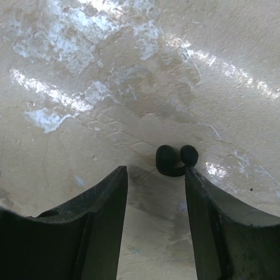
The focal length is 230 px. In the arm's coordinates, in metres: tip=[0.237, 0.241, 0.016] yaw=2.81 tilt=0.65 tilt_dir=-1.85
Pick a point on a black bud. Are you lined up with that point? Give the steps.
Black bud: pixel (166, 158)
Spot straight below the gripper: (156, 168)
Gap right in the image: about 0.007 m
Gap up in the image: about 0.008 m
Image right, in the arm's axes = (cos(yaw), sin(yaw)) = (cos(2.81), sin(2.81)) = (-0.946, 0.326)
Image up, in the arm's axes = (-sin(yaw), cos(yaw)) = (-0.326, -0.946)
Move = gap right * image right + gap up * image up = 0.007 * (-0.946, 0.326) + 0.008 * (-0.326, -0.946) = (-0.009, -0.005) m
Goal = tip + move = (0.237, 0.241) + (-0.009, -0.005) = (0.228, 0.236) m
Distance to move = sqrt((-0.009)^2 + (-0.005)^2) = 0.010 m
Lined up (within 0.02 m)? 0.010 < 0.02, so yes
